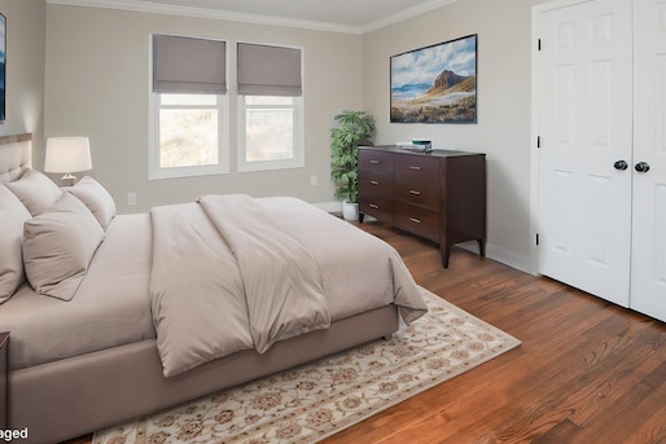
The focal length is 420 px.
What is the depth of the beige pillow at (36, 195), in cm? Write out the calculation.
Edges: (21, 174), (50, 207)
Physical size ~ 25.2 cm
Apparent size = sqrt((50 - 21)**2 + (207 - 174)**2) = 44 px
Depth = focal length * physical size / apparent size = 420 * 25.2 / 44 = 240.5 cm
